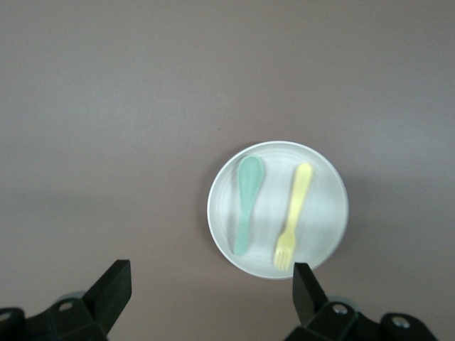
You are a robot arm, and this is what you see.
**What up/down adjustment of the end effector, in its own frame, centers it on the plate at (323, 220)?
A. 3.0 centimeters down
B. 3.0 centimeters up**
A

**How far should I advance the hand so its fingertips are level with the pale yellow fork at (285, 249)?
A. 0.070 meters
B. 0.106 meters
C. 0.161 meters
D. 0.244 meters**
D

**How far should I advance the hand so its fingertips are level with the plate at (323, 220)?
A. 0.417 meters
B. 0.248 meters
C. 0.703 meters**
B

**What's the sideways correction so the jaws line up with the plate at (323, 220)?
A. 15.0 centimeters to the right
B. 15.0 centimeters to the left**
A

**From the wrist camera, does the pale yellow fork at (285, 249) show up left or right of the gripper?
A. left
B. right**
B

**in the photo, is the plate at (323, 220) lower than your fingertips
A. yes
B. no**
B

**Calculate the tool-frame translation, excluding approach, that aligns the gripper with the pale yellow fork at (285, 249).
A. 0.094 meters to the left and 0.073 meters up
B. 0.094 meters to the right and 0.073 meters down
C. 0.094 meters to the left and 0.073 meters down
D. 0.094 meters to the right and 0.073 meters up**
B

